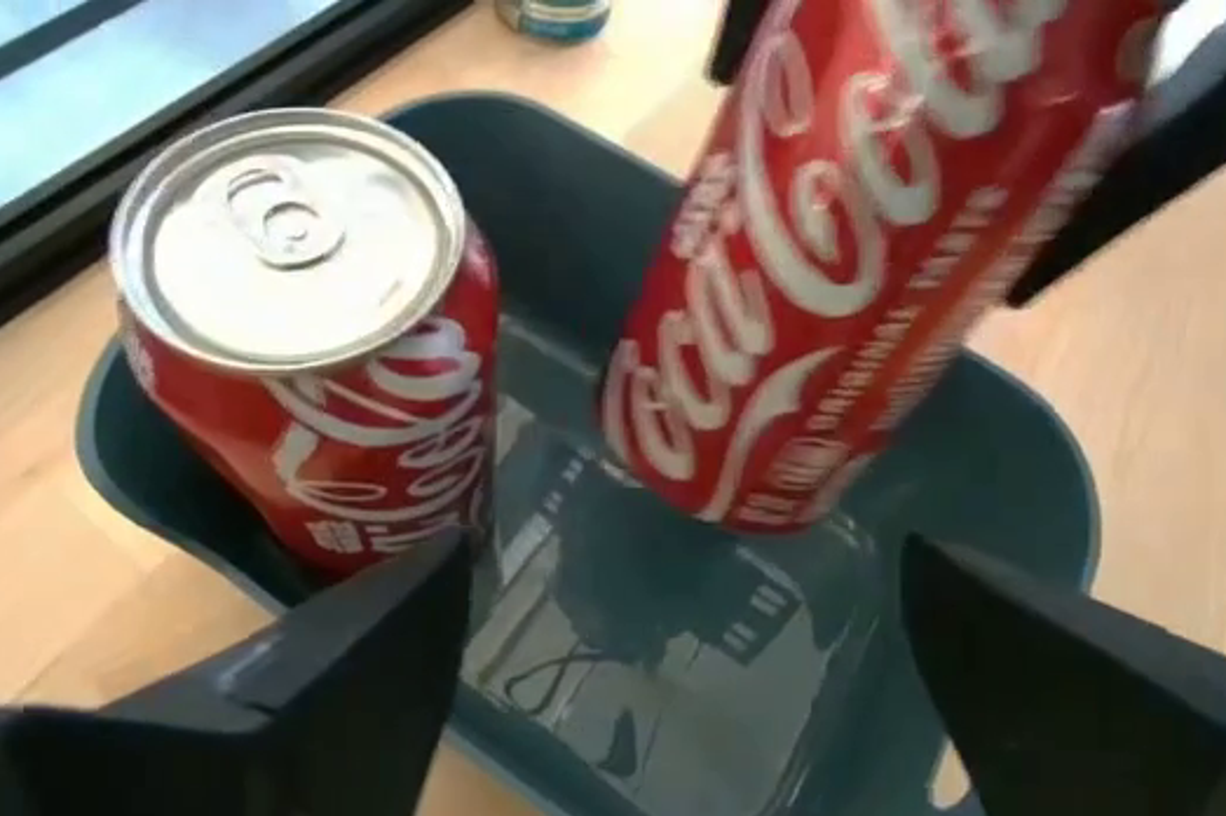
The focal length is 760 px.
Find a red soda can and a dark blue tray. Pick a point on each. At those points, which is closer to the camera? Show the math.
Red soda can: at (922, 120), depth ≈ 10.9 cm
Dark blue tray: at (692, 704), depth ≈ 21.8 cm
Compare the depths: 10.9 < 21.8
Answer: red soda can
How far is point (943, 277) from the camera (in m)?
0.123
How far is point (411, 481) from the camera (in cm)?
14.5
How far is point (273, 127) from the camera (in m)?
0.132
